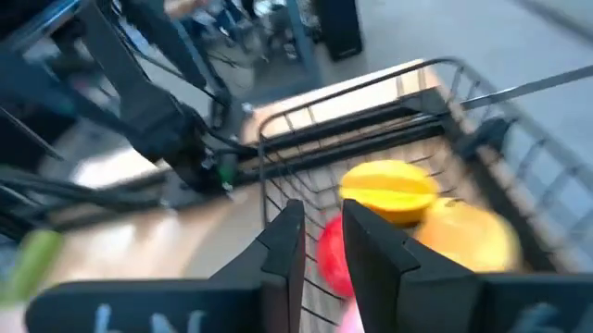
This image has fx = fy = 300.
How far is the yellow pear-shaped fruit located at column 387, row 184 in front of your fingers, counting only the direction they point? about 208 mm
How far is the red toy apple located at column 330, row 245 in front of your fingers, counting only the direction they point? about 148 mm
The red toy apple located at column 330, row 245 is to the right of the end effector, true? (yes/no) yes
How far sideways must you move the gripper to be aligned with the yellow pear-shaped fruit located at column 387, row 184? 90 mm right
